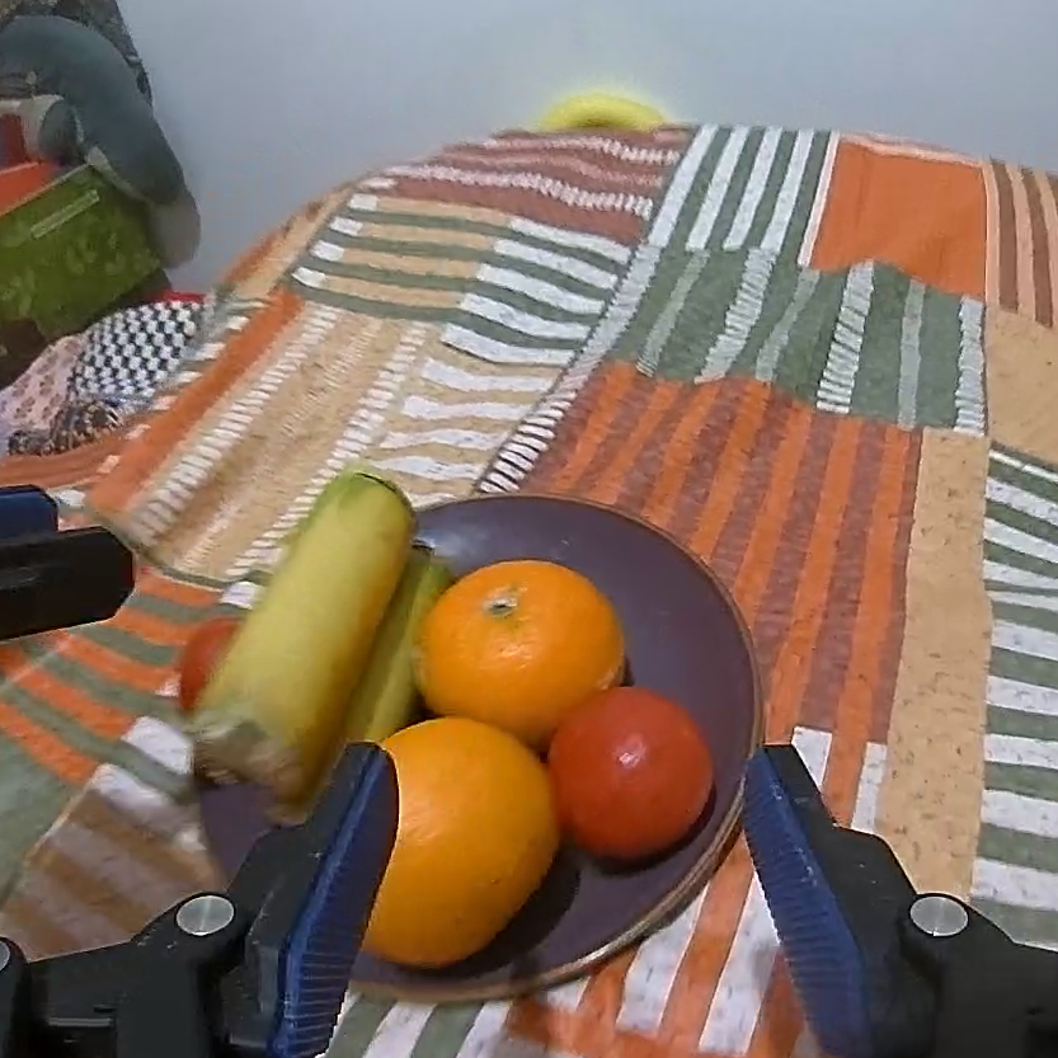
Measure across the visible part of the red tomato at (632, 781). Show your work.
Real size: about 4.6 cm
Edge pixels: (606, 692), (654, 854)
Size in the image = sqrt((654 - 606)^2 + (854 - 692)^2) = 169 px
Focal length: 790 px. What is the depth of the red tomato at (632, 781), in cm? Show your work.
Depth = focal length * real size / size in the image = 790 * 4.6 / 169 = 21.5 cm
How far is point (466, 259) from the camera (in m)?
0.444
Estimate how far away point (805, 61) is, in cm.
96.5
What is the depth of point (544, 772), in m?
0.196
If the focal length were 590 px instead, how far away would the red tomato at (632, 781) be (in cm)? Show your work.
Depth = focal length * real size / size in the image = 590 * 4.6 / 169 = 16.1 cm
